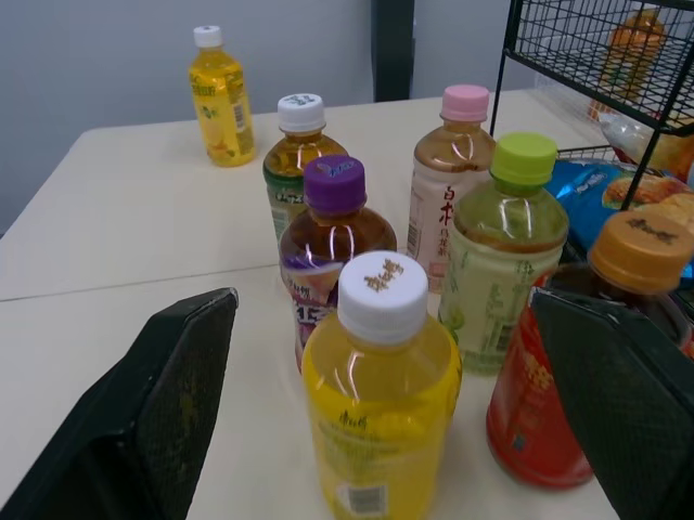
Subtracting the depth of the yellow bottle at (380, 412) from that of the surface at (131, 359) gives -8.3 centimetres.
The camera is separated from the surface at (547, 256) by 22.1 centimetres.
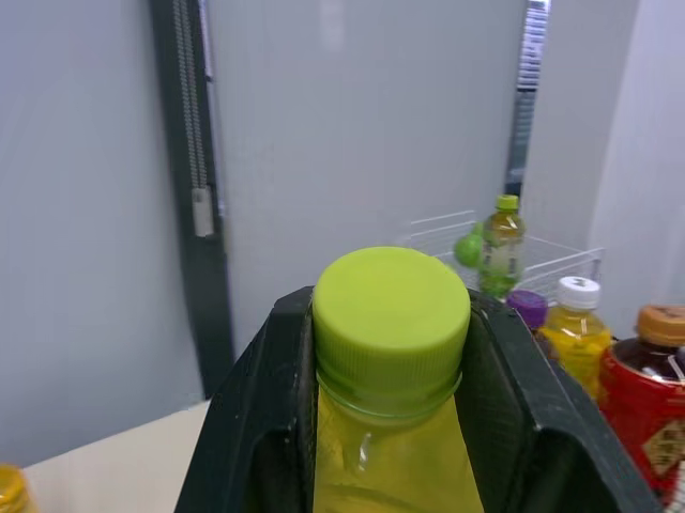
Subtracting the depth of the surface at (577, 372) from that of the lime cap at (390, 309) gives -26.2 centimetres.
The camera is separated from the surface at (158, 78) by 59.9 centimetres.
